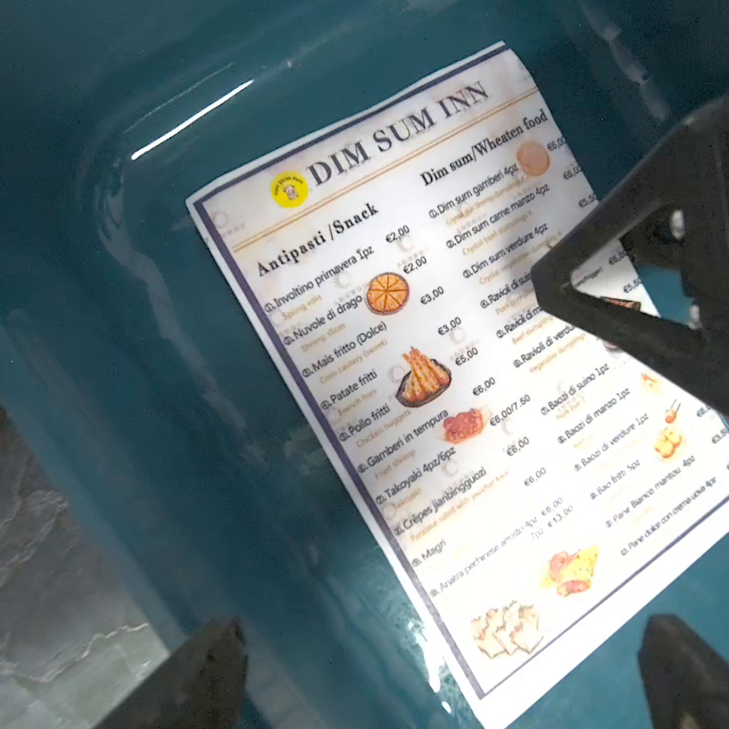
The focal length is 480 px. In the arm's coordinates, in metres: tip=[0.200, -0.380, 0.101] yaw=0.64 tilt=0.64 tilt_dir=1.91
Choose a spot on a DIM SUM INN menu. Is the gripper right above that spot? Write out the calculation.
DIM SUM INN menu: at (546, 480)
Going straight down, the gripper lands at: (382, 556)
Offset right in the picture ~ 0.062 m
Offset up in the picture ~ 0.023 m
Picture right, in the arm's axes = (cos(yaw), sin(yaw)) = (cos(0.64), sin(0.64)) = (0.802, 0.597)
Picture up, in the arm's axes = (-sin(yaw), cos(yaw)) = (-0.597, 0.802)
Move = offset right * picture right + offset up * picture up = 0.062 * (0.802, 0.597) + 0.023 * (-0.597, 0.802) = (0.036, 0.055) m
New position = tip + move = (0.200, -0.380) + (0.036, 0.055) = (0.236, -0.325) m
Length of the move = sqrt(0.036**2 + 0.055**2) = 0.066 m
Lined up (within 0.02 m)? 0.066 >= 0.02, so no
